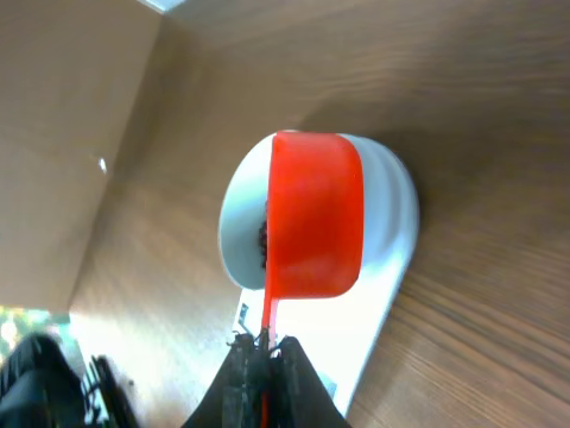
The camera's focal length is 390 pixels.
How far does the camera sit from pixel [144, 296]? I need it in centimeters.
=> 62.7
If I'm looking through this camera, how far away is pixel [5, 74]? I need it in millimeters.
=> 829
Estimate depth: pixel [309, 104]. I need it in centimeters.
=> 42.2
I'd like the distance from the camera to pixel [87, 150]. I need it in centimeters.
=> 95.3
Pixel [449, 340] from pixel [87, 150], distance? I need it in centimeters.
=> 95.8
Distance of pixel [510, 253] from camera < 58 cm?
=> Yes
